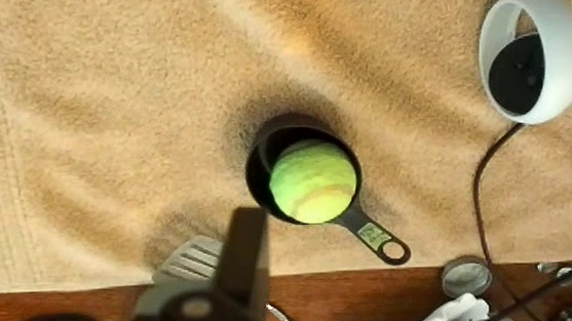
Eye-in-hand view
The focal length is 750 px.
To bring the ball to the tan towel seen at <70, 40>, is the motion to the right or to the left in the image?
left
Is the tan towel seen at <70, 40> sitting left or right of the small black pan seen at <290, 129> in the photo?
left
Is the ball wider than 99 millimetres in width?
No
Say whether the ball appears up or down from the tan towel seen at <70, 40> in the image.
down
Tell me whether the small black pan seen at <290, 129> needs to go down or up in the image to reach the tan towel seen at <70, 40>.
up
